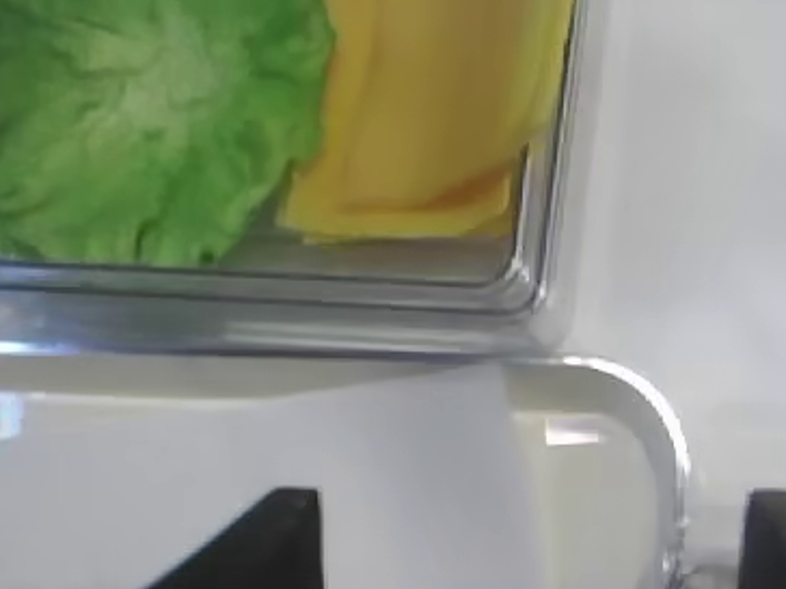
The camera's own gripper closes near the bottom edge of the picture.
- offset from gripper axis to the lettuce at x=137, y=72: Left 5 inches; up 1 inch.
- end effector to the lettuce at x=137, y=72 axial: 9 inches.
